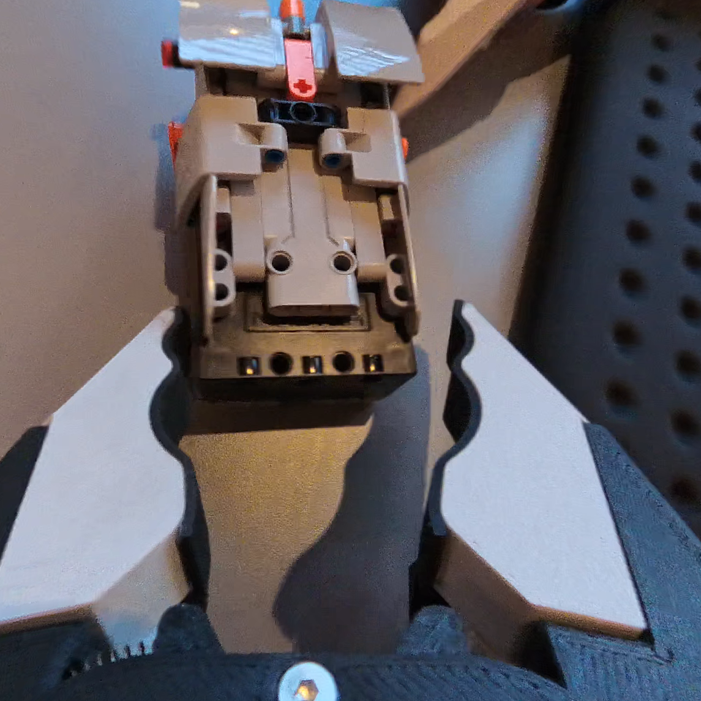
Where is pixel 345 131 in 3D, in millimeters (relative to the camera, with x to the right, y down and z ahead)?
(-2, -59, 133)

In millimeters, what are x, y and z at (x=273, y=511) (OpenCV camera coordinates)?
(-23, 47, 141)

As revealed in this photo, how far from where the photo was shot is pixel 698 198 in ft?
0.645

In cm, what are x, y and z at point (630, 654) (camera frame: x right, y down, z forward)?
(3.2, 3.5, 5.9)

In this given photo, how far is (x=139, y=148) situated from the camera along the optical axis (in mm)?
171

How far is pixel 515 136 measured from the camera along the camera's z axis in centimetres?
21.7

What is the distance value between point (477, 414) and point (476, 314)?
0.128 ft

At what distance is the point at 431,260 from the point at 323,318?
73mm

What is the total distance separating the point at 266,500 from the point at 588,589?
9.5 centimetres

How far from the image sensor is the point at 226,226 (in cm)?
12.3

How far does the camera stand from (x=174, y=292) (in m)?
0.156

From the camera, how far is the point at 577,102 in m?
0.216

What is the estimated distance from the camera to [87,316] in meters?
0.147

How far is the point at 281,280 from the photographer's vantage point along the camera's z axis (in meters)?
0.119

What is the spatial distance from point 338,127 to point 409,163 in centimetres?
7.1

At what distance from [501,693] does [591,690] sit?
0.039 ft

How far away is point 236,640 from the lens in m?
0.128
